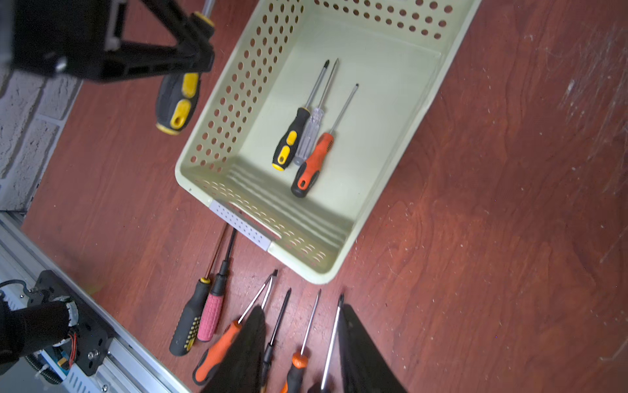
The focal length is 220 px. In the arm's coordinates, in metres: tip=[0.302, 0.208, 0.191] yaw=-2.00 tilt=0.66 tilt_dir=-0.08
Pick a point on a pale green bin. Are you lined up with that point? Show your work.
Pale green bin: pixel (393, 41)
Going straight down, the gripper lands at: (337, 275)
Error right in the image ≈ 0.069 m
Error up in the image ≈ 0.263 m
Image right, in the arm's axes = (cos(yaw), sin(yaw)) = (cos(-2.00), sin(-2.00)) = (-0.416, -0.909)
Image up, in the arm's axes = (-sin(yaw), cos(yaw)) = (0.909, -0.416)
Move = error right · image right + error up · image up = 0.069 · (-0.416, -0.909) + 0.263 · (0.909, -0.416) = (0.210, -0.172) m
Goal = tip + move = (0.302, 0.208) + (0.210, -0.172) = (0.512, 0.036) m
Length of the move = √(0.210² + (-0.172)²) = 0.271 m
Lined up (within 0.02 m)? 0.271 ≥ 0.02, so no
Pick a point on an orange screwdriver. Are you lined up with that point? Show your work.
Orange screwdriver: pixel (308, 172)
Going straight down, the gripper lands at: (337, 275)
Error right in the image ≈ -0.040 m
Error up in the image ≈ 0.103 m
Image right, in the arm's axes = (cos(yaw), sin(yaw)) = (cos(-2.00), sin(-2.00)) = (-0.416, -0.909)
Image up, in the arm's axes = (-sin(yaw), cos(yaw)) = (0.909, -0.416)
Move = error right · image right + error up · image up = -0.040 · (-0.416, -0.909) + 0.103 · (0.909, -0.416) = (0.110, -0.006) m
Goal = tip + move = (0.302, 0.208) + (0.110, -0.006) = (0.412, 0.202) m
Length of the move = √(0.110² + (-0.006)²) = 0.110 m
Lined up (within 0.02 m)? 0.110 ≥ 0.02, so no
